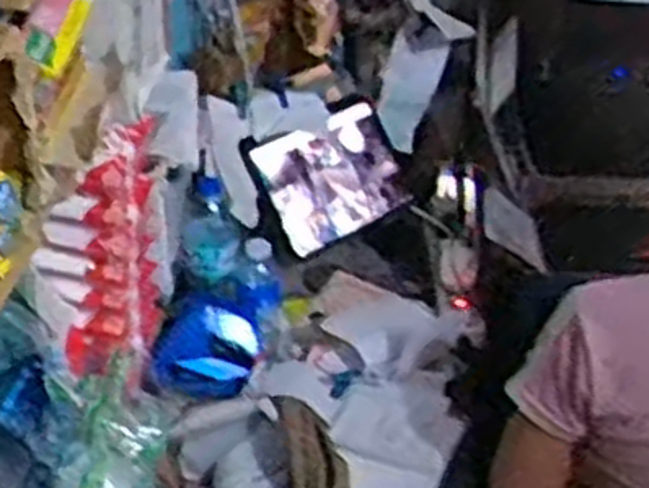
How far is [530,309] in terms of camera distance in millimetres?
1457

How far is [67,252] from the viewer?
1.110 meters

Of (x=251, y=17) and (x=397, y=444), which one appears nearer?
(x=397, y=444)

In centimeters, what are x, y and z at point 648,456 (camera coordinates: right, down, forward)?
(30.2, 19.9, 105.2)

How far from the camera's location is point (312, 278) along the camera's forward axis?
5.130 feet

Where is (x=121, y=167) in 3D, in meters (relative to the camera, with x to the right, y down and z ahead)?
(-0.209, -0.079, 1.096)

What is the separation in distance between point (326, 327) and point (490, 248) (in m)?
0.239

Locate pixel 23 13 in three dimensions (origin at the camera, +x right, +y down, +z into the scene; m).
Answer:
(-0.228, -0.175, 0.797)

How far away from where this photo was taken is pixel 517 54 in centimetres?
161.8

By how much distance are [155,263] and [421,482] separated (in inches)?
15.61

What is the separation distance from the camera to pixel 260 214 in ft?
4.715

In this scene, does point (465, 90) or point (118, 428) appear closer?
point (118, 428)

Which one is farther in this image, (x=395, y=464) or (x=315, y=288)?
(x=315, y=288)

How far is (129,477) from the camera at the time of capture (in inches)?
35.58

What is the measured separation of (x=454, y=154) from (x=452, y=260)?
391 mm

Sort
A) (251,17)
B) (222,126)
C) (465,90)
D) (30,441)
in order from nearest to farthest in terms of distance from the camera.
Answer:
(30,441) → (222,126) → (465,90) → (251,17)

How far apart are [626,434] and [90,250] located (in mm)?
560

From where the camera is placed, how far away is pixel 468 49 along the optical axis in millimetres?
1591

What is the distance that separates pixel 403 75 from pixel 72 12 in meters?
0.877

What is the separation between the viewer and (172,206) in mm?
1323

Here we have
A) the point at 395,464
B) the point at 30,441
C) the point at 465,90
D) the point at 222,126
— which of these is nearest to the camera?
the point at 30,441

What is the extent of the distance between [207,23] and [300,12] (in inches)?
27.58

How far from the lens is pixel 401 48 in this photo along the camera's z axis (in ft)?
5.367
